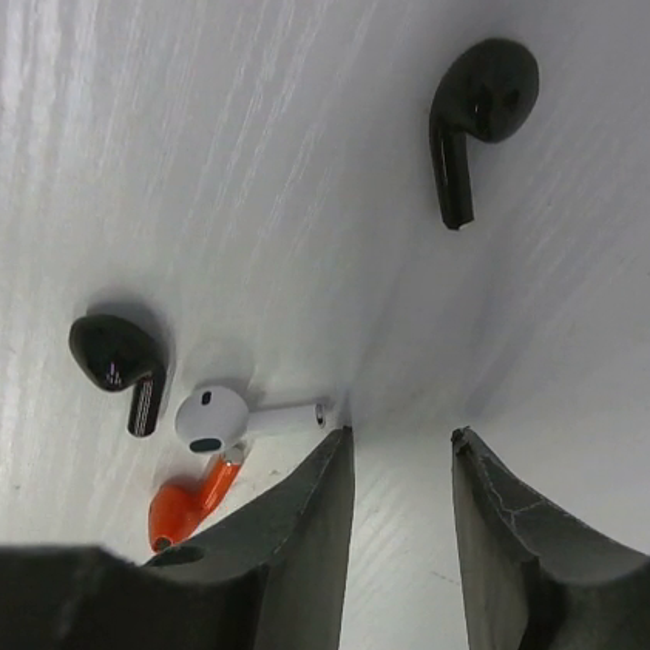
(1) quick check: the orange-red earbud at pixel (x=179, y=510) left or right of the tool tip
(A) right
(B) left
Solution: B
(2) How far back from the lens is the orange-red earbud at pixel (x=179, y=510)?
(A) 14.9 centimetres
(B) 52.7 centimetres
(C) 28.0 centimetres
Solution: A
